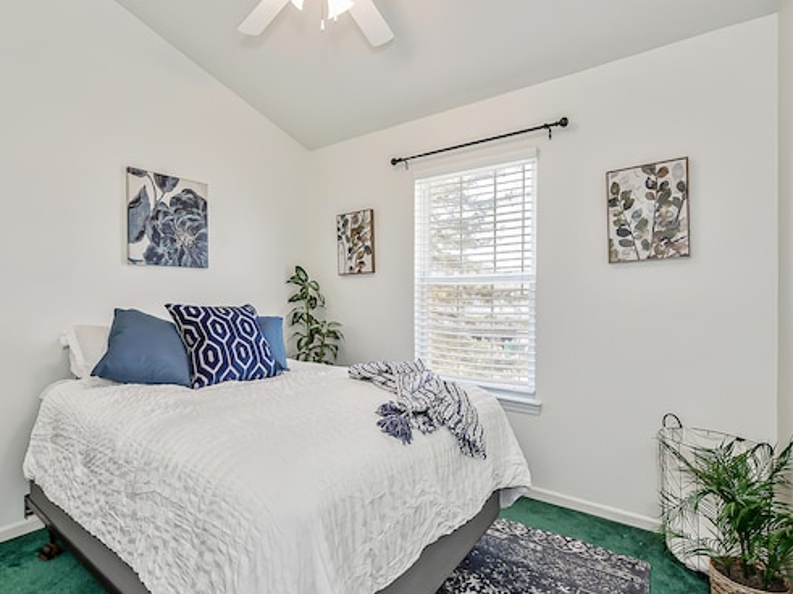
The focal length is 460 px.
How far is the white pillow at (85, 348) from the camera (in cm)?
249.0
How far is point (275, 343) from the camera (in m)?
2.926
